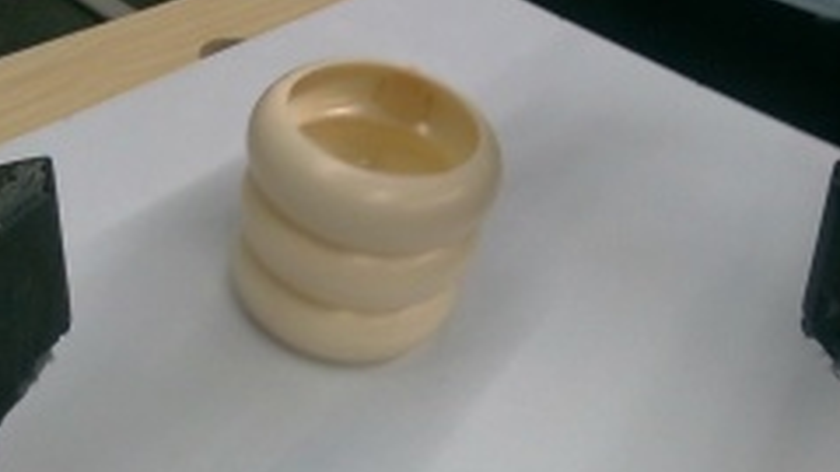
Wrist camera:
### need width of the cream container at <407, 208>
3.7 in

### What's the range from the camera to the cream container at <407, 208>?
10.6 in

